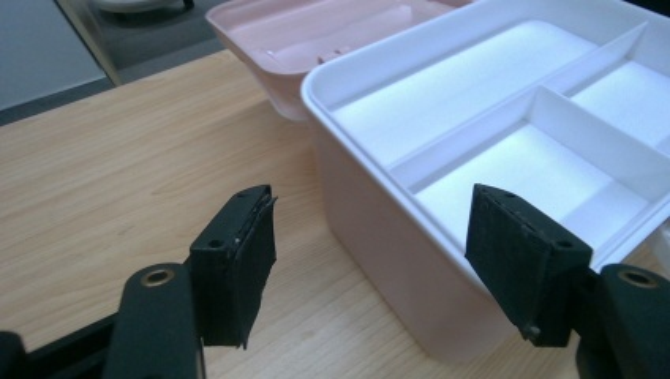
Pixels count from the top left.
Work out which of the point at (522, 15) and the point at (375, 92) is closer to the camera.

The point at (375, 92)

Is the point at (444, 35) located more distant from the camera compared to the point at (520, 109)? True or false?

True

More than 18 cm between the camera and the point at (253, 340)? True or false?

True

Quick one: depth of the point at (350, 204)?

20.8 cm

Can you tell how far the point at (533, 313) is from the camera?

7.0 cm

